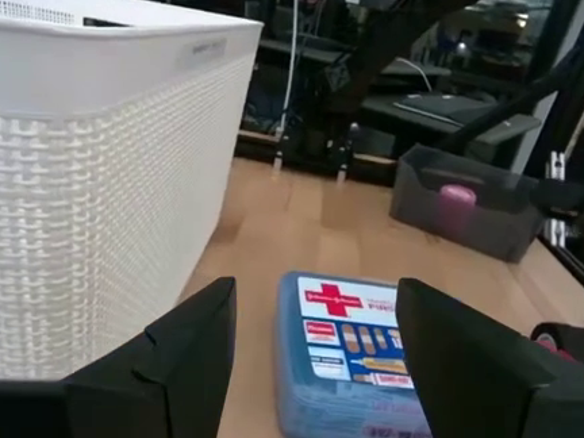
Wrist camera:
How far off is the pink roll at (x=457, y=198) from whoever took this picture? No need to be exact. Answer in a sentence. Answer: The depth of the pink roll at (x=457, y=198) is 25 in.
Hey, which is nearer the camera, pixel (x=45, y=56) or pixel (x=298, y=233)? Answer in a sentence. Answer: Weighing pixel (x=45, y=56) against pixel (x=298, y=233) for camera distance, the nearer is pixel (x=45, y=56).
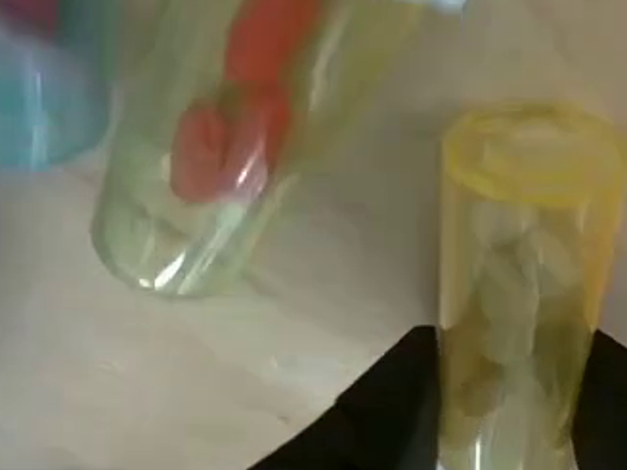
How far off is pixel (x=415, y=335) from whoever took this picture? No need to be exact. Answer in a sentence. Answer: The depth of pixel (x=415, y=335) is 4 in.
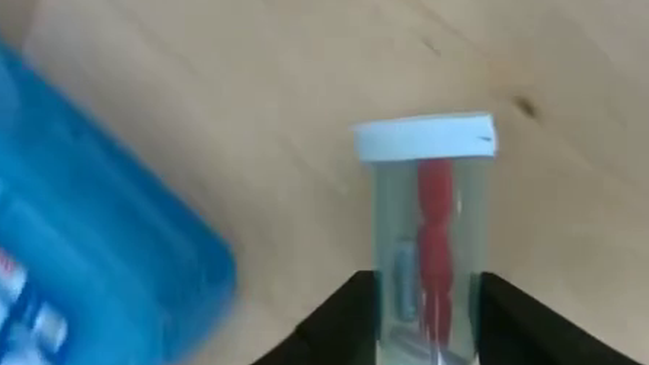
How far off is pixel (x=281, y=18) from whoever took this picture? No need to be exact. Answer in a sentence. Answer: The depth of pixel (x=281, y=18) is 5 in.
